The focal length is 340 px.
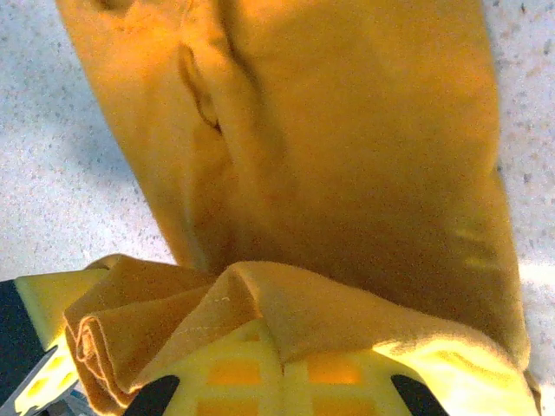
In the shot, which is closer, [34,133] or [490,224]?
[490,224]

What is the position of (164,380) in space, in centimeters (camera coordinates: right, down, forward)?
(-2.1, 3.1, 6.1)

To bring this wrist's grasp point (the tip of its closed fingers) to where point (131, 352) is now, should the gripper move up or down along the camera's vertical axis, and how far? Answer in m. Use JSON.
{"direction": "down", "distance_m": 0.019}

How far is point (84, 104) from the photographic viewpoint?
0.752 ft

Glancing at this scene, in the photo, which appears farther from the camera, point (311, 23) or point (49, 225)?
point (49, 225)

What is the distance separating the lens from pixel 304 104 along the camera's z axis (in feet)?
0.496

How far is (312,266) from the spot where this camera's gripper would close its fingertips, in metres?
0.097

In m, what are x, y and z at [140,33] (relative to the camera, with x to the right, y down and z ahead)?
(-0.071, -0.091, 0.171)

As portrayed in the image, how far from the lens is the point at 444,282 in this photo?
156 mm

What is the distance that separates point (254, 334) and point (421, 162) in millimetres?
100

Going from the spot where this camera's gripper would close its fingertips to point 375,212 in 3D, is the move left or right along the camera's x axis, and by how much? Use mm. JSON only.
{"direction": "right", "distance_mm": 44}

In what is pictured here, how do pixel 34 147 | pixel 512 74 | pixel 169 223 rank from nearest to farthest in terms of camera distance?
pixel 512 74 → pixel 169 223 → pixel 34 147

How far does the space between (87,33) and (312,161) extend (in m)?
0.147

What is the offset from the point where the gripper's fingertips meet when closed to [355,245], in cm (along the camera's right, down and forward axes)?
(3.7, -1.7, 7.8)

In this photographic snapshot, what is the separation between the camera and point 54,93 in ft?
0.784

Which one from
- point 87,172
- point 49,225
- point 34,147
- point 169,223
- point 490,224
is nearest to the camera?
point 490,224

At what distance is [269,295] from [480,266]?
106 mm

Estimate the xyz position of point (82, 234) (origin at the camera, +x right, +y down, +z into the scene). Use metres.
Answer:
(-0.184, 0.022, 0.317)

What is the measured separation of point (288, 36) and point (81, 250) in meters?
0.300

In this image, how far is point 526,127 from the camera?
11.8cm

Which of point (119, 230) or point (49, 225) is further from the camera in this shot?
point (49, 225)

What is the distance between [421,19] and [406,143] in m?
0.045

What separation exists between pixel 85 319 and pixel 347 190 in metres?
0.123

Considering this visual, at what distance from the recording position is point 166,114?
188 mm

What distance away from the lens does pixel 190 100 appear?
0.171 m

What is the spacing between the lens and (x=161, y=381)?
0.061 meters

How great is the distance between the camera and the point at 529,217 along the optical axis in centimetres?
13.1
